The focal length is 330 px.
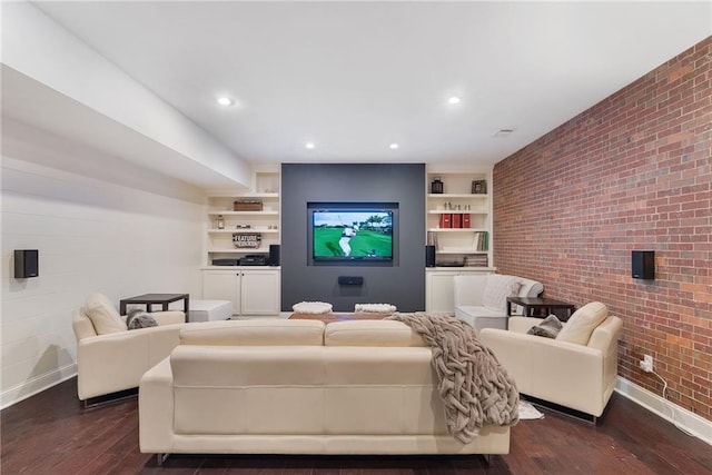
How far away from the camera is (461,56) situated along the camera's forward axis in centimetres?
232

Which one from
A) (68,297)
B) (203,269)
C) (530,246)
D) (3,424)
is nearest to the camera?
(3,424)

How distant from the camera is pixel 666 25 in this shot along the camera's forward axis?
2020 mm

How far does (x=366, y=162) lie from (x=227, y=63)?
3.24m

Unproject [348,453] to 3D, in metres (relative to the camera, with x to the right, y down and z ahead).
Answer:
(-0.04, 1.19, 1.81)

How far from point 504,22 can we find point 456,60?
0.43m

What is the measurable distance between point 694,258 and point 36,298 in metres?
5.08

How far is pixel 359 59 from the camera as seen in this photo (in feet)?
7.79

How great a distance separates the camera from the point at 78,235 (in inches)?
126

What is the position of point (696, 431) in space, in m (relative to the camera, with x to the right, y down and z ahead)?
(2.27, 1.29, 2.18)

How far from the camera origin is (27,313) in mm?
2699

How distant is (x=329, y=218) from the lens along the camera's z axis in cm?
553

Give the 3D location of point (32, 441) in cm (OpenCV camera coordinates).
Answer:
(-206, 130, 208)

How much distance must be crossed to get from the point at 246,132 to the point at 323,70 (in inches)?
70.6

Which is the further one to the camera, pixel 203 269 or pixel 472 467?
pixel 203 269

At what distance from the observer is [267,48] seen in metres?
2.24

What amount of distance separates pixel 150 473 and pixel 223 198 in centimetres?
470

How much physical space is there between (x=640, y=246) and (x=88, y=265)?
5077mm

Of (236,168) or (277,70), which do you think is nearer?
(277,70)

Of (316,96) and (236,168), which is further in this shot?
(236,168)

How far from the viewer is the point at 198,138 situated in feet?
12.2

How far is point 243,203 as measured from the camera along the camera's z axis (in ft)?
18.6

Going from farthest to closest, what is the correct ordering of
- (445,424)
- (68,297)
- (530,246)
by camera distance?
(530,246) → (68,297) → (445,424)
